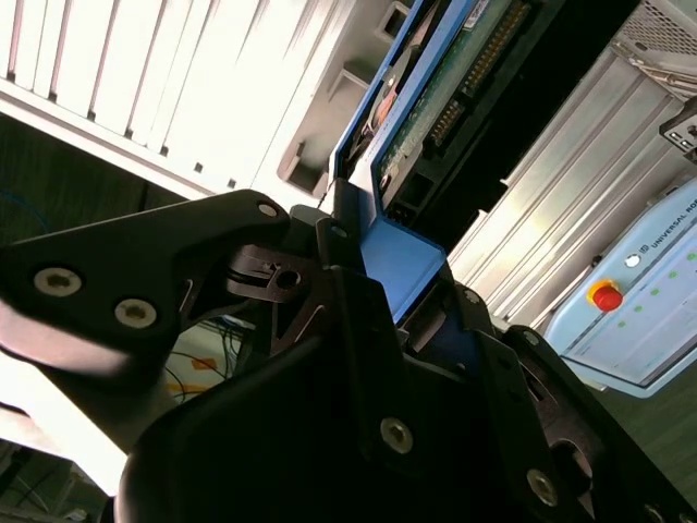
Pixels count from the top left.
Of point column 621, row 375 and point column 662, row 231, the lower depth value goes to point column 662, row 231.
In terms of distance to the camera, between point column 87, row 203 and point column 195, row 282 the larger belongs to point column 87, row 203.
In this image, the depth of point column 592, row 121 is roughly 44.7cm.
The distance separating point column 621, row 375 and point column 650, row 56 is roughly 43.4cm.
